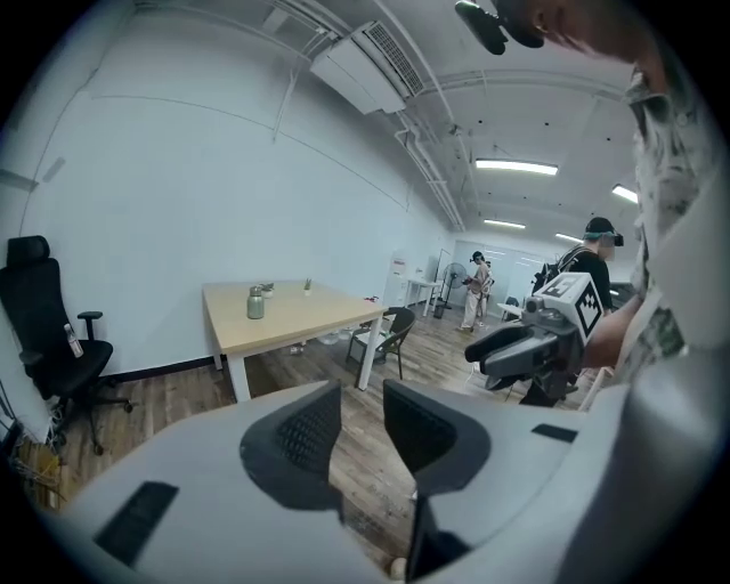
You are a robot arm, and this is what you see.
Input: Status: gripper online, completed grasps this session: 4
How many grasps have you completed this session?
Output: 4 grasps
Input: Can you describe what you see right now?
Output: I see a white-walled room with a wooden floor, a light wooden table, dark chairs and several people, with two dark gripper jaws in the foreground.
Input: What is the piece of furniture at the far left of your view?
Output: A black office chair
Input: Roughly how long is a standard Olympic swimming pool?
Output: 50 metres
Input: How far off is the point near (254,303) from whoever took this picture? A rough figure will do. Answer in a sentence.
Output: The depth of the point near (254,303) is 0.7 m.
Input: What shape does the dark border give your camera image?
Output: Roughly circular, like a fisheye view
